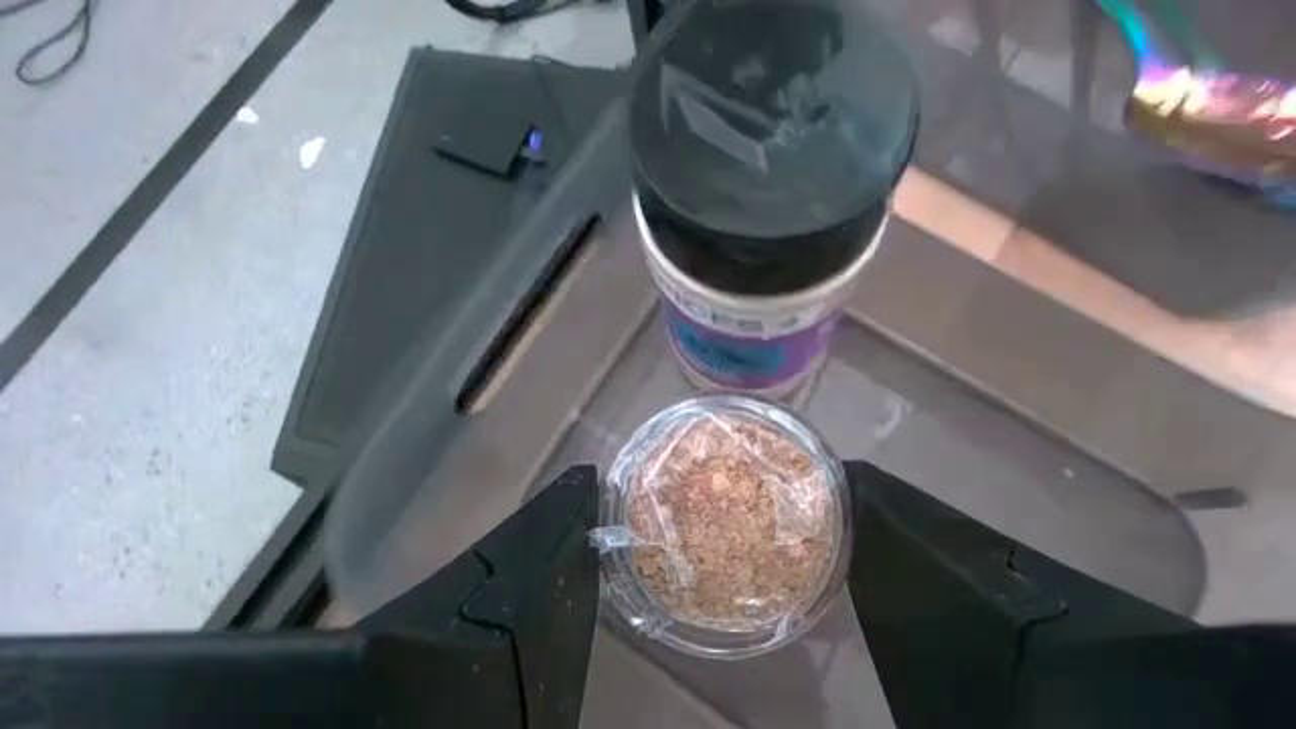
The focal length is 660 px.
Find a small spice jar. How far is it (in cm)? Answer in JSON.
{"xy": [721, 537], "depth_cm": 9.4}
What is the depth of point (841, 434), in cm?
19.9
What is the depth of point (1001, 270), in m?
0.205
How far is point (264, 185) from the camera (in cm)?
123.2
